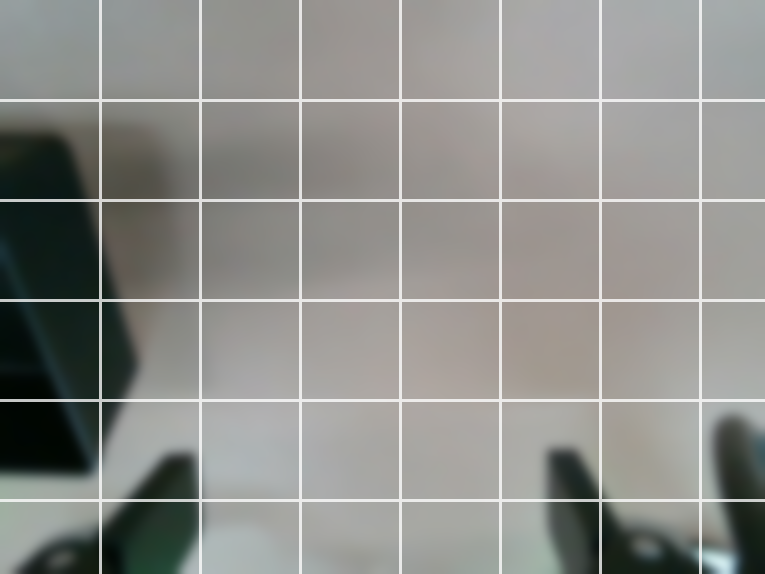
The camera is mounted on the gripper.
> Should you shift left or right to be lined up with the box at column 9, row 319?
Left
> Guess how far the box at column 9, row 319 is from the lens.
47.1 cm
